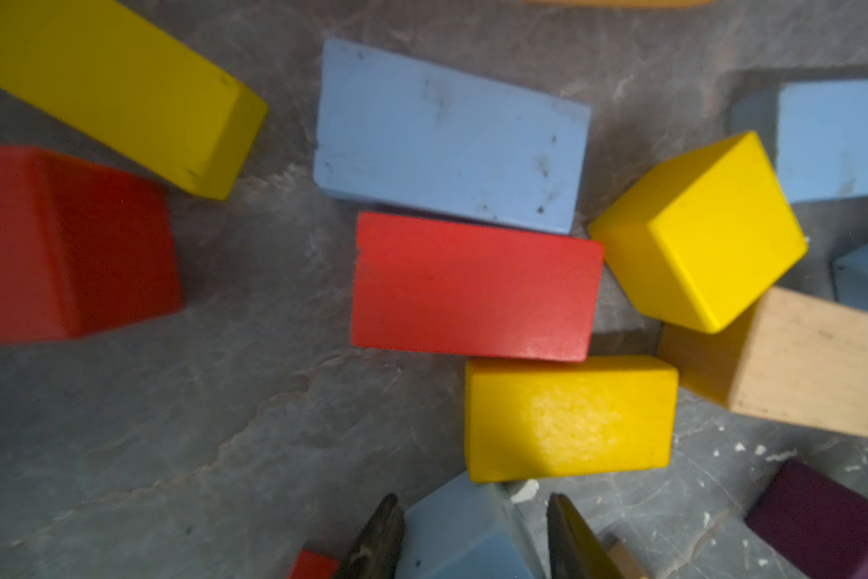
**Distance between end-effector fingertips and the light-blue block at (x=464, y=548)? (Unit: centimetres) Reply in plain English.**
Measured from the fingertips, the light-blue block at (x=464, y=548) is 1.9 centimetres away.

